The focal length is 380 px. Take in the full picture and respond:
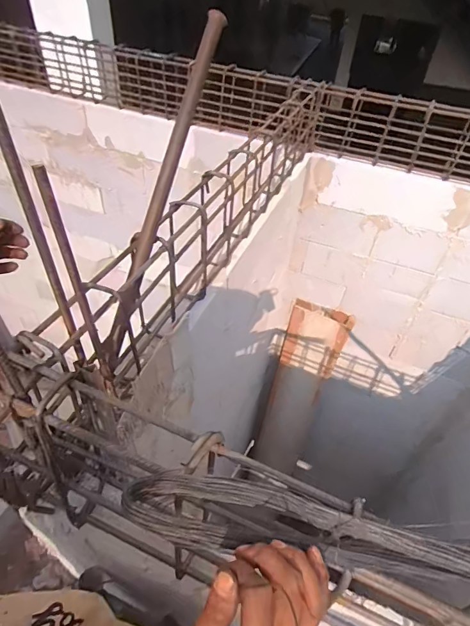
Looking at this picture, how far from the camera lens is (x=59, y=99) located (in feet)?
6.640

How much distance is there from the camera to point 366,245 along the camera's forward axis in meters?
1.766

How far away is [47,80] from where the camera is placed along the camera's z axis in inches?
80.72

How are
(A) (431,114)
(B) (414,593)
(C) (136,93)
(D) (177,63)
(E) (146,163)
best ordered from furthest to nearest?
1. (E) (146,163)
2. (C) (136,93)
3. (D) (177,63)
4. (A) (431,114)
5. (B) (414,593)

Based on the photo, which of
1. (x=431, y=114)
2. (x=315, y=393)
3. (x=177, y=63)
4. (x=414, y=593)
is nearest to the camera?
(x=414, y=593)

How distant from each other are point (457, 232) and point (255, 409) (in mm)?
1555

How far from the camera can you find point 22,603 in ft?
1.173

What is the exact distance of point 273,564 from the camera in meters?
0.278

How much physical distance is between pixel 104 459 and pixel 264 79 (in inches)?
62.09

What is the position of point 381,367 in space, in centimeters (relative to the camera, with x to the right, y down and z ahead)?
(83.7, 31.2, 218.4)

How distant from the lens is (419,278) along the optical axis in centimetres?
174.2

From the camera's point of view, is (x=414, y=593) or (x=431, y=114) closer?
(x=414, y=593)

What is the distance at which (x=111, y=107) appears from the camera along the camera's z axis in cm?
192.7

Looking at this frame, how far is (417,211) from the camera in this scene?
1.593m

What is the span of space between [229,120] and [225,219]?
888 millimetres

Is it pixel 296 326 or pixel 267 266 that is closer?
pixel 267 266

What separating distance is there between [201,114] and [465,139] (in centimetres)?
106.9

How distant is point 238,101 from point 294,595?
1.792 m

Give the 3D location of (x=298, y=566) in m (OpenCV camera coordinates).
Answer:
(0.046, 0.183, 0.277)

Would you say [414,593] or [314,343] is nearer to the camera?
[414,593]

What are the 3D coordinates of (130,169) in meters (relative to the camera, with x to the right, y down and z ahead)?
(-0.571, -0.785, 2.103)

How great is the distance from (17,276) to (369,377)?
2095mm

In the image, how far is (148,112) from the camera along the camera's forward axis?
187.2 centimetres
